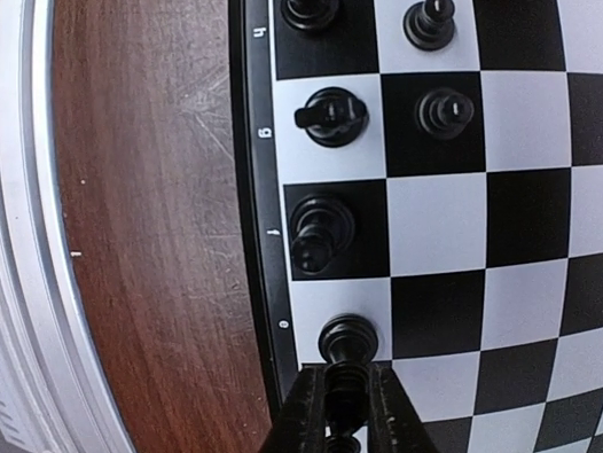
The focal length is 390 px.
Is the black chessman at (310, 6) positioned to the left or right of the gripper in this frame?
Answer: Left, as far as I can tell.
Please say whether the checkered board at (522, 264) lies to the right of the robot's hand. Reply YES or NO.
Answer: YES.
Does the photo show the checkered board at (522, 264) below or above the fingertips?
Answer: In the photo, the checkered board at (522, 264) is above the fingertips.
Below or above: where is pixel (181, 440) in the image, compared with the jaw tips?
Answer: Pixel (181, 440) appears below the jaw tips in the image.
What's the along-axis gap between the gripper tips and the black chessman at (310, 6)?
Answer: 0.051 m along the approach axis.
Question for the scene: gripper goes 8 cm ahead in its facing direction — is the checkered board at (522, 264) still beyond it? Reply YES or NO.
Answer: NO.
